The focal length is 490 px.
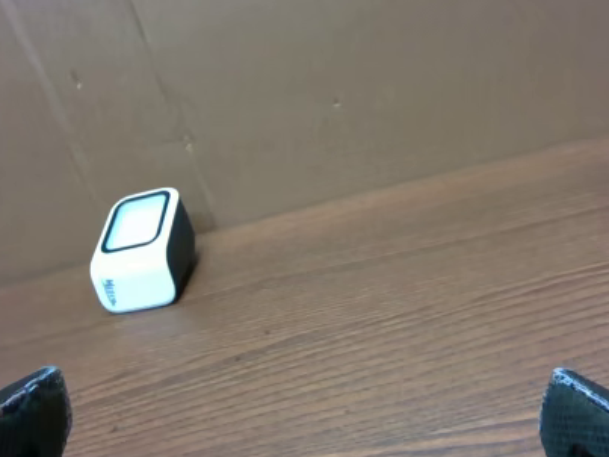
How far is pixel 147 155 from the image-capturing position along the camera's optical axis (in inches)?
24.79

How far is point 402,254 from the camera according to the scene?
0.480 m

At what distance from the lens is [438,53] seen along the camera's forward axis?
0.565m

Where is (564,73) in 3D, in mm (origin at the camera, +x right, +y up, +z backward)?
(306, 182, -570)

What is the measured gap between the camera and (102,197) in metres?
0.657

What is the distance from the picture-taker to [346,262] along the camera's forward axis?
0.498 meters

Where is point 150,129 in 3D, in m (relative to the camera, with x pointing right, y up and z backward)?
(-0.195, 0.125, -0.615)

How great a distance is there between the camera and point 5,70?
588 mm

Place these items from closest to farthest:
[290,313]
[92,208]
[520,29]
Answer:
[290,313]
[520,29]
[92,208]

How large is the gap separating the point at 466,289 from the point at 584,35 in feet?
1.177

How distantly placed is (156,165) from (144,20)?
6.96 inches

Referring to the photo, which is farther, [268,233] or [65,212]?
[65,212]

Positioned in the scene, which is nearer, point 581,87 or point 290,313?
point 290,313

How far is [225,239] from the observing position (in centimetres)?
62.9

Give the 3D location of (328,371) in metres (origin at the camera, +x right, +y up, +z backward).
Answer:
(0.018, -0.106, -0.367)

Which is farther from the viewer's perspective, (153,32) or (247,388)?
(153,32)

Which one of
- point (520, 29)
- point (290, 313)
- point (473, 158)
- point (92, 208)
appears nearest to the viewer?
point (290, 313)

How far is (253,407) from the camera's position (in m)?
0.358

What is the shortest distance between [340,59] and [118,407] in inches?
16.94

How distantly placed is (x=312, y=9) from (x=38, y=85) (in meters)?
0.348

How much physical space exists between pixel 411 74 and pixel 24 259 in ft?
1.936

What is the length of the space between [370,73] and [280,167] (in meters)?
0.161

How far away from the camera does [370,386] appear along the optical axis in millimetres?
344
